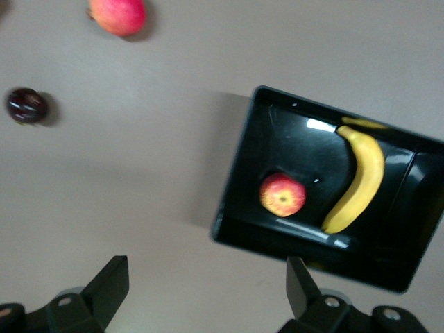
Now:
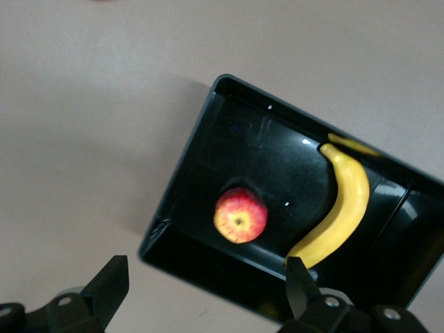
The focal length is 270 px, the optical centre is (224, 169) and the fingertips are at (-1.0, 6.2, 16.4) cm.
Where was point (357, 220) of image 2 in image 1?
[377, 182]
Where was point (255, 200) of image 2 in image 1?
[293, 180]
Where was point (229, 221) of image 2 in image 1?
[276, 200]
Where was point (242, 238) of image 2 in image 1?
[288, 212]
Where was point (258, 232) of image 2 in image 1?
[300, 204]
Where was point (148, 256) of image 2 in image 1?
[218, 237]
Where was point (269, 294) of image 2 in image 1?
[316, 254]
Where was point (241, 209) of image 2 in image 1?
[284, 188]
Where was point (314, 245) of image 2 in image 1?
[345, 209]
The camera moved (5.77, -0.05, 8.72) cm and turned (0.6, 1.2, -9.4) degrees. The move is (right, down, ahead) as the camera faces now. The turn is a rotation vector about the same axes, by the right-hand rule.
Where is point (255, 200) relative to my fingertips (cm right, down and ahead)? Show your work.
Match in image 1: (293, 180)
Lens distortion: small
Without the rotation = (293, 180) rotated by (-0.6, -1.2, 9.4) degrees = (284, 193)
Disparity in x = 284 - 255 = 29 px
Pixels from centre = 284 - 224 = 60 px
Depth = (focal length * move right - pixels from centre * move ahead) / disparity = (270 * 5.77 - 60 * 8.72) / 29 = (1557.9 - 523.2) / 29 = 1034.7 / 29 = 35.7 cm
Right of the camera = (x - centre x) * depth / focal length = (255 - 224) * 35.7 / 270 = 4.1 cm
Down from the camera = (y - centre y) * depth / focal length = (200 - 169) * 35.7 / 270 = 4.1 cm
From the fingertips = (right, down, depth) - fingertips = (4.1, 4.1, 35.7) - (-1.0, 6.2, 16.4) = (5.1, -2.1, 19.3) cm
Between the fingers? no
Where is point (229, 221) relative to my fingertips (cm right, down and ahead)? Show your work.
Match in image 1: (276, 200)
Lens distortion: small
Without the rotation = (276, 200) rotated by (-0.6, -1.2, 9.4) degrees = (264, 210)
Disparity in x = 264 - 229 = 35 px
Pixels from centre = 264 - 224 = 40 px
Depth = (focal length * move right - pixels from centre * move ahead) / disparity = (270 * 5.77 - 40 * 8.72) / 35 = (1557.9 - 348.8) / 35 = 1209.1 / 35 = 34.5 cm
Right of the camera = (x - centre x) * depth / focal length = (229 - 224) * 34.5 / 270 = 0.6 cm
Down from the camera = (y - centre y) * depth / focal length = (221 - 169) * 34.5 / 270 = 6.6 cm
From the fingertips = (right, down, depth) - fingertips = (0.6, 6.6, 34.5) - (-1.0, 6.2, 16.4) = (1.6, 0.4, 18.1) cm
Between the fingers? no
